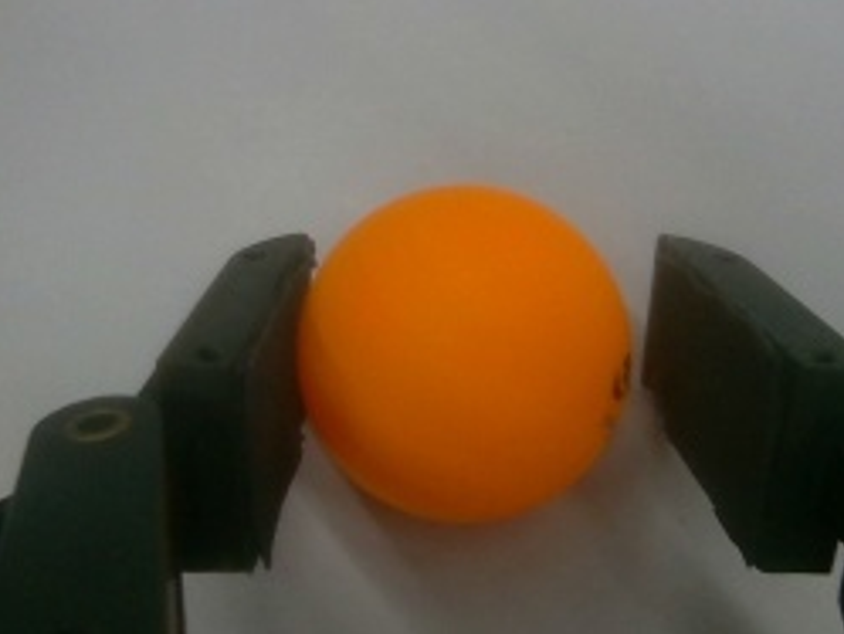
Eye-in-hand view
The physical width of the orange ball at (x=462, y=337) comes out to 3 centimetres.
